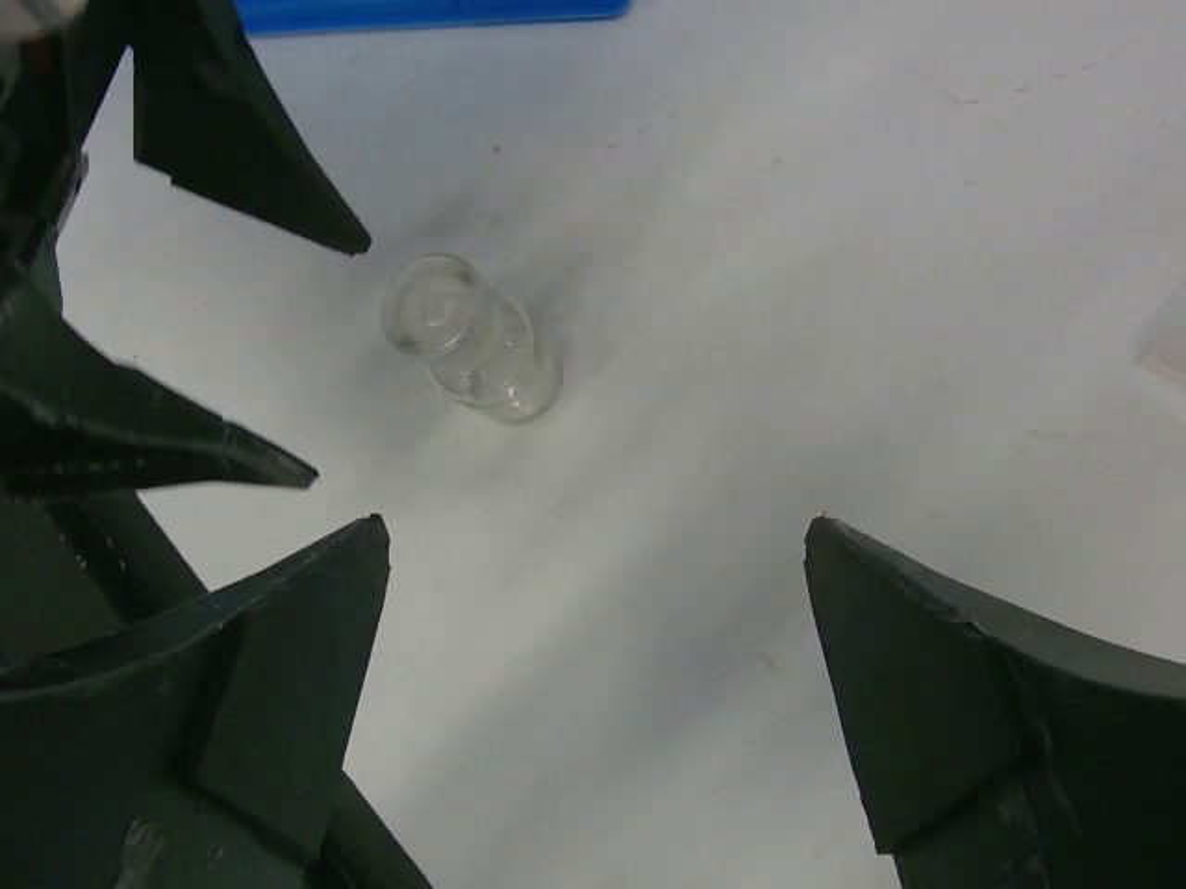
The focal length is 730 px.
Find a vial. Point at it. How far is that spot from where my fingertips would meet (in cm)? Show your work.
Where the fingertips would meet: at (595, 531), depth ≈ 14.9 cm
Vial: at (475, 341), depth ≈ 25.0 cm
Forward = object depth - fingertip depth = 25.0 - 14.9 = 10.1 cm
Right of the fingertips ≈ -4.2 cm
Down from the fingertips ≈ -5.4 cm
Total distance = √(forward² + right² + down²) = √(10.1² + (-4.2)² + (-5.4)²) = 12.2 cm
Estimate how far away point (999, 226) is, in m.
0.29
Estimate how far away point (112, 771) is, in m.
0.07
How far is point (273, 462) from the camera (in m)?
0.22
